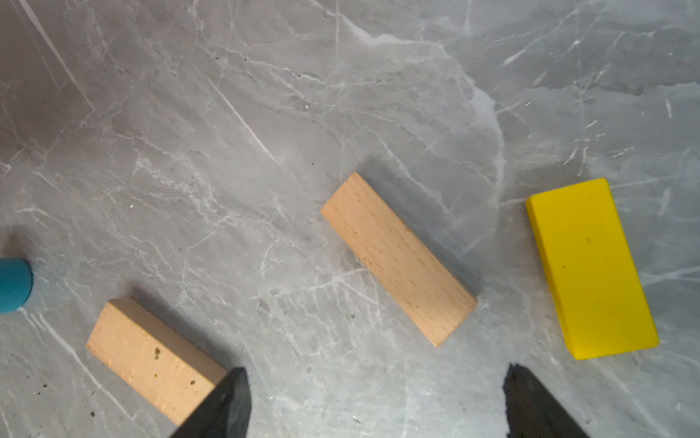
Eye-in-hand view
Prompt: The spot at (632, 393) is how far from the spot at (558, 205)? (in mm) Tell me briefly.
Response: Close to 76 mm.

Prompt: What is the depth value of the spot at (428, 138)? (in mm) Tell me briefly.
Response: Its depth is about 177 mm.

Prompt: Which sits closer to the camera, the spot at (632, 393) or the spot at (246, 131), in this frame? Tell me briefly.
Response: The spot at (632, 393) is the nearer one.

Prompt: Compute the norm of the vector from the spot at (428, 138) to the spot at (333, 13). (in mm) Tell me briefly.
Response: ~83 mm

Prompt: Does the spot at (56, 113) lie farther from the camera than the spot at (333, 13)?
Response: Yes.

